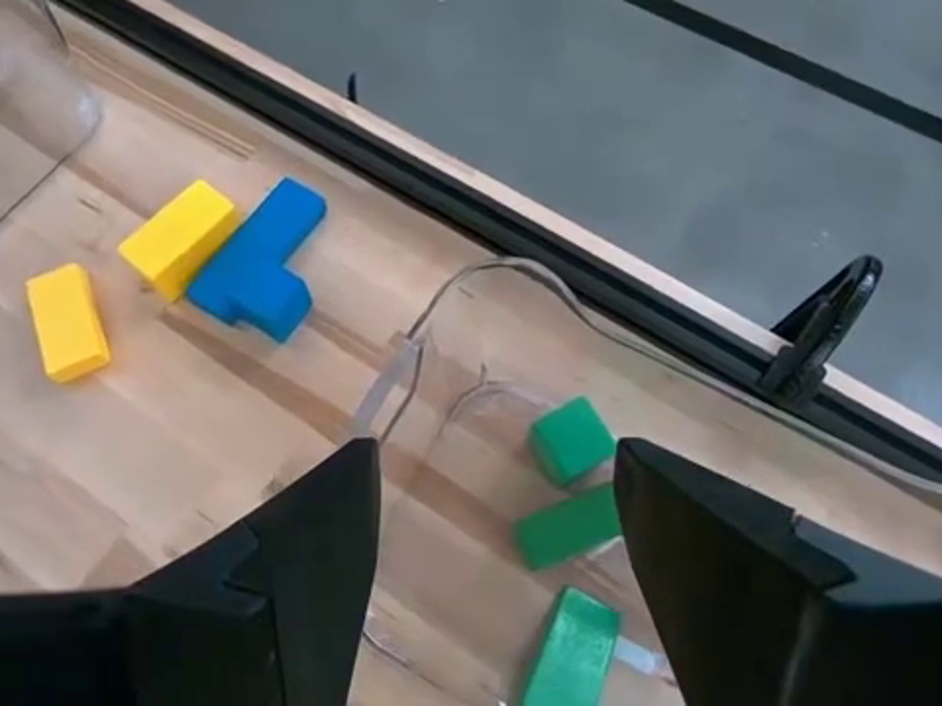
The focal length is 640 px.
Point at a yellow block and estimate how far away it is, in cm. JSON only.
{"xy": [169, 246], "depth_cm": 34.0}
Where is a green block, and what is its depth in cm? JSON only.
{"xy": [579, 640], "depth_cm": 28.3}
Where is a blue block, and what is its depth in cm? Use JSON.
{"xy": [244, 287], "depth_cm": 33.1}
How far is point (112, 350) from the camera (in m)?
0.349
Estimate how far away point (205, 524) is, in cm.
31.5
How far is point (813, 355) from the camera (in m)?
0.308
